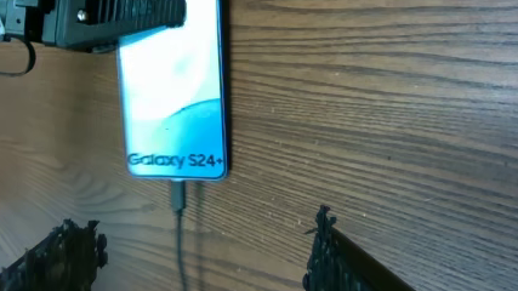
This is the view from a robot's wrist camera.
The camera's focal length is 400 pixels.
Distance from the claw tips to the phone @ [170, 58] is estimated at 0.191 m.
